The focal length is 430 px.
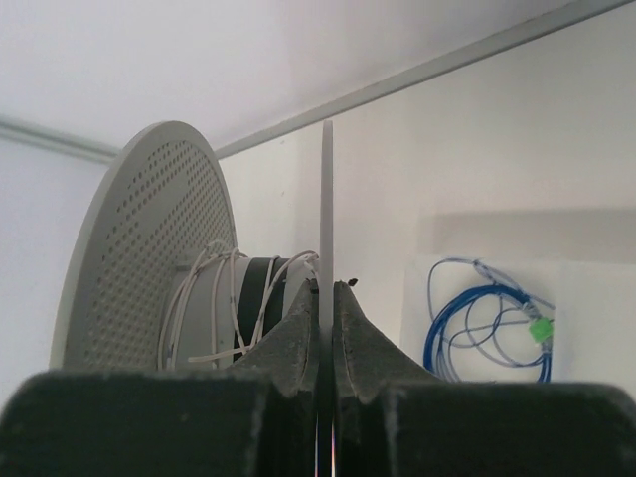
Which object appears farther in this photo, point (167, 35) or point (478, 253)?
point (167, 35)

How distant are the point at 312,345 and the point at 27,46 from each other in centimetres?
63.3

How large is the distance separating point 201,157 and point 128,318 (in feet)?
0.252

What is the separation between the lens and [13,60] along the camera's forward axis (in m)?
0.574

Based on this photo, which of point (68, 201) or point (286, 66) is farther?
point (68, 201)

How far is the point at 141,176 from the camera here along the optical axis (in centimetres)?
13.7

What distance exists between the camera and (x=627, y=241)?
1.142 ft

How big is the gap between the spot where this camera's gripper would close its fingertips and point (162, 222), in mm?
61

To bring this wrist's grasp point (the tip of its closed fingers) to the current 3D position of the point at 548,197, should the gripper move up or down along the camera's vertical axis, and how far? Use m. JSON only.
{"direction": "up", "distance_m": 0.056}

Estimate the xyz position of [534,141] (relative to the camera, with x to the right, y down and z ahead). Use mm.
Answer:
(214, -96, 414)

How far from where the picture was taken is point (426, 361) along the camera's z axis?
45.8 centimetres

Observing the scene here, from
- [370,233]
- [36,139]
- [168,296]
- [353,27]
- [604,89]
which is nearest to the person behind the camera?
[168,296]

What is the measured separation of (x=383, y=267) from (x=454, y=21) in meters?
0.288

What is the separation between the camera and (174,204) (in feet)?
0.519

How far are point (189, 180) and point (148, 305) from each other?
0.052 m

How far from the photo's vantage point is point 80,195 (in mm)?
840

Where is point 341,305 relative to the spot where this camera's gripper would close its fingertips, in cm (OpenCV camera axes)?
(0.3, 0.1, -3.5)

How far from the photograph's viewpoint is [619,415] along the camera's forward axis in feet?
0.102

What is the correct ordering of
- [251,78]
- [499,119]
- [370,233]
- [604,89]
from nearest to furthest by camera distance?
[604,89]
[499,119]
[370,233]
[251,78]

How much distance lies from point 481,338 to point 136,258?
1.222 feet

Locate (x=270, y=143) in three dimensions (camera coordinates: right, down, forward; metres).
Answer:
(-0.078, -0.158, 0.716)

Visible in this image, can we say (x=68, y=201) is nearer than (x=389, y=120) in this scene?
No

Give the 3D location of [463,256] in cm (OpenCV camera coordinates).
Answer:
(15.5, 1.9, 45.0)

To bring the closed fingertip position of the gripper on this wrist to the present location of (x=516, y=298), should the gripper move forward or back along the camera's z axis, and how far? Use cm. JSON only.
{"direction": "forward", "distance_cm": 24.8}

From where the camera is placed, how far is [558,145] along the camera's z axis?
0.398 meters

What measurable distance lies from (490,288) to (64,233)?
75.8cm

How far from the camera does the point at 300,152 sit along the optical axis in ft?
2.170
